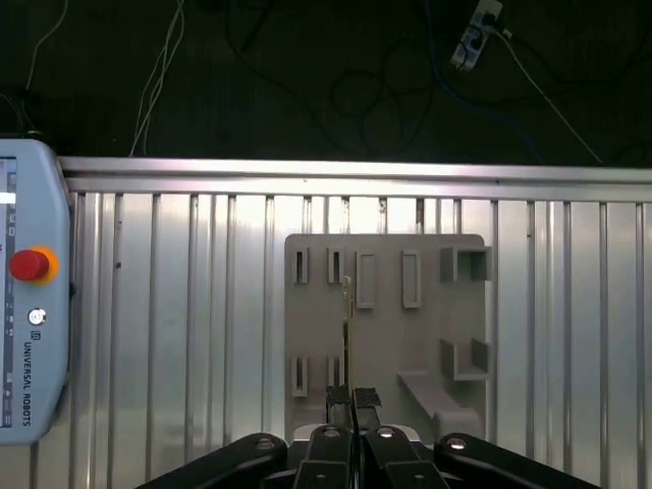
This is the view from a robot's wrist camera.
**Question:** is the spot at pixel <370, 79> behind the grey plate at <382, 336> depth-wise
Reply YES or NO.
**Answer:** YES.

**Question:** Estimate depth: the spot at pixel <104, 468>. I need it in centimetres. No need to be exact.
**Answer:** 41 centimetres.

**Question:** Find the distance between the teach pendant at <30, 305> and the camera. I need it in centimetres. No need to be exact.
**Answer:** 38 centimetres.

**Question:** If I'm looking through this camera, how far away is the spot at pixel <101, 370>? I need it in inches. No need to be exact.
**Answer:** 16 inches.

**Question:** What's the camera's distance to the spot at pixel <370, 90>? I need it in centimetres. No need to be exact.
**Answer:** 127 centimetres.

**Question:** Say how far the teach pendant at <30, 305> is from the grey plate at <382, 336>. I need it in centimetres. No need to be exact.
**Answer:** 35 centimetres.

